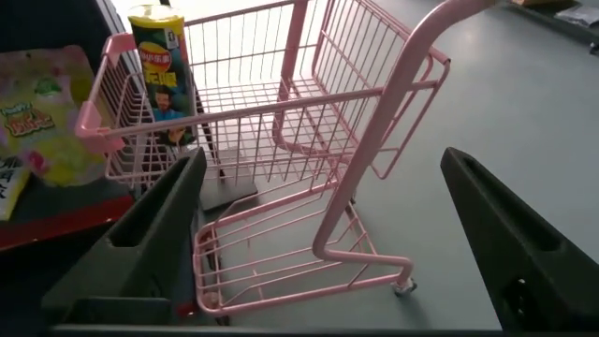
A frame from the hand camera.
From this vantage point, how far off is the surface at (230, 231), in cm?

~106.2 centimetres

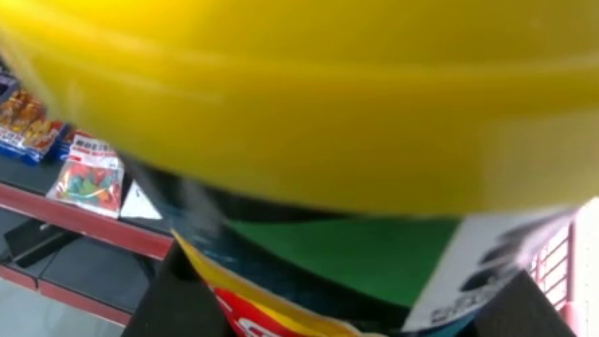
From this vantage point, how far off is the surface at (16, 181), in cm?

~69.3 centimetres

